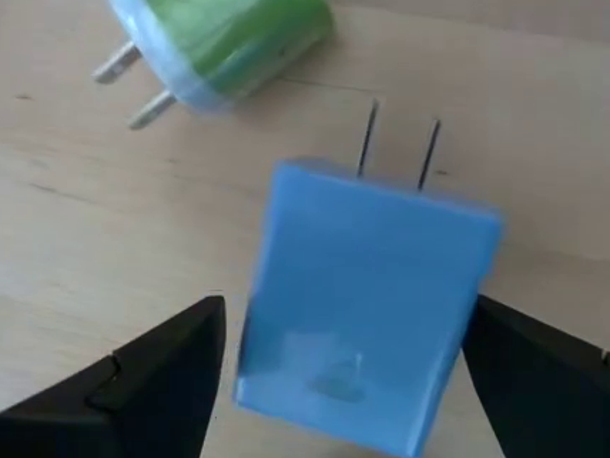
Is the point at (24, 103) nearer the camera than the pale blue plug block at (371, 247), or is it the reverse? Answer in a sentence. Checking the point at (24, 103) against the pale blue plug block at (371, 247), the one with less depth is the pale blue plug block at (371, 247).
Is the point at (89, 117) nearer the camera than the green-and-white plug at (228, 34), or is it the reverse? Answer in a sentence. Checking the point at (89, 117) against the green-and-white plug at (228, 34), the one with less depth is the green-and-white plug at (228, 34).
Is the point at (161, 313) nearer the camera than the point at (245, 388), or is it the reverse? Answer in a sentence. Checking the point at (161, 313) against the point at (245, 388), the one with less depth is the point at (245, 388).
